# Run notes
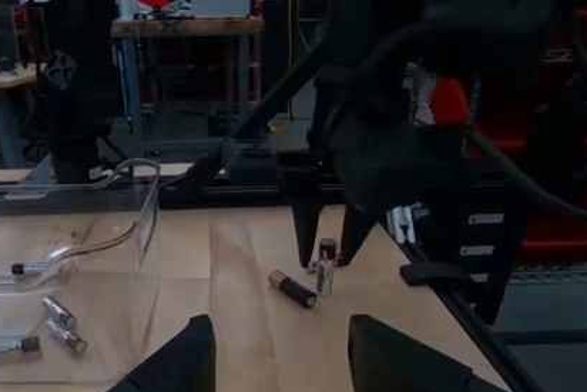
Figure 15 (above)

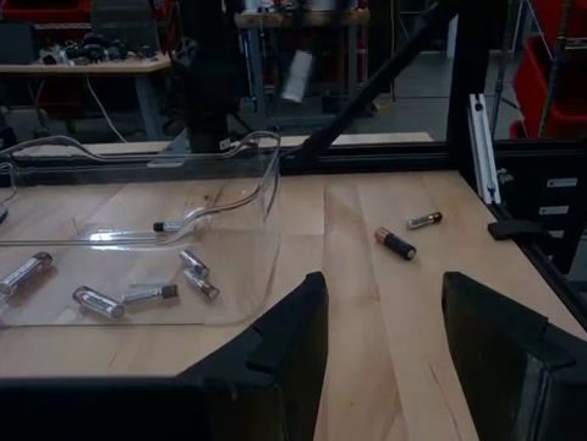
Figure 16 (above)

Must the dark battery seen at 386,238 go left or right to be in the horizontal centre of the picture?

Left

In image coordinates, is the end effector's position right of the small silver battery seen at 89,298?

Yes

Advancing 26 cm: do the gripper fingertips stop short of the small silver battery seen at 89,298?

No

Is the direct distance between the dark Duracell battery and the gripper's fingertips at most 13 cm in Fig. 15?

No

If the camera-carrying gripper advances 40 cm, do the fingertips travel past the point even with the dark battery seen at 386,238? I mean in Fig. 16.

Yes

